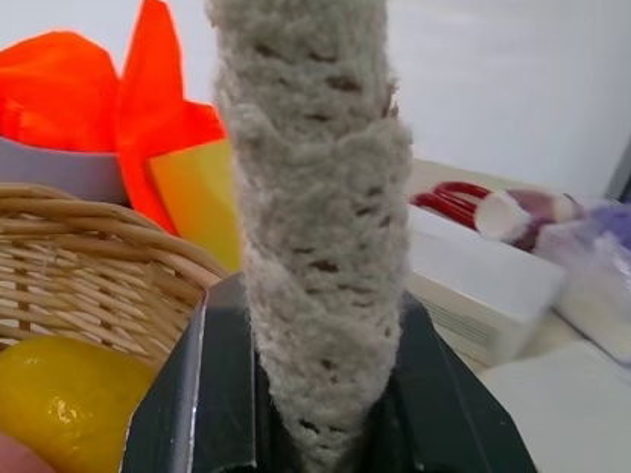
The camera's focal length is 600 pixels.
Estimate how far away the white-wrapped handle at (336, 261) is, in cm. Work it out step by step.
Actual size ≈ 1.6 cm
Edge pixels: (243, 270), (406, 255)
Apparent size = sqrt((406 - 243)^2 + (270 - 255)^2) = 164 px
Distance = focal length * actual size / apparent size = 600 * 1.6 / 164 = 5.9 cm
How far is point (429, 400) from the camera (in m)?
0.061
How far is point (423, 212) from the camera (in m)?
0.384
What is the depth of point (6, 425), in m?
0.180
